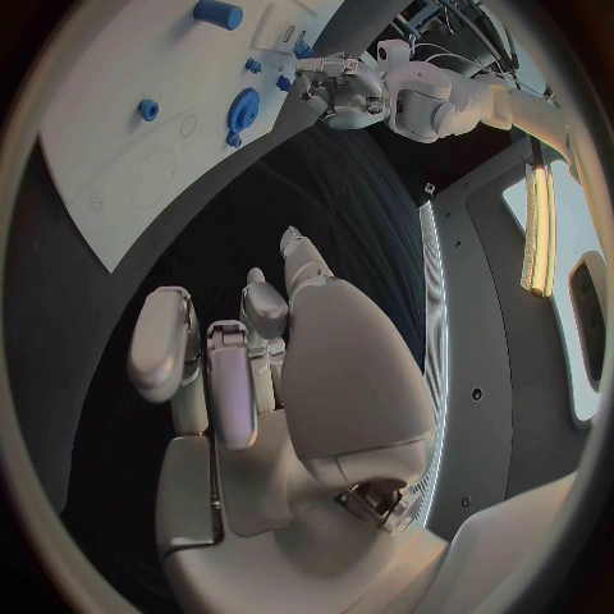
Now find how far the spot at (344,138) is from the spot at (403,282). Give it in cm. Return JSON. -> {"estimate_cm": 125}
Check which of the spot at (349,141) and the spot at (236,216) is farther from the camera. Return JSON. -> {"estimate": "spot at (349,141)"}
Which one is less deep in the scene, the spot at (403,282) or the spot at (348,211)? Return JSON. -> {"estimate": "spot at (348,211)"}
How far is the spot at (344,138) from me, looking through this camera in cm? Return JSON. -> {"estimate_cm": 137}
Given the spot at (371,187) and the spot at (407,328), return the one closer to the camera. Return JSON. -> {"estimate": "spot at (407,328)"}
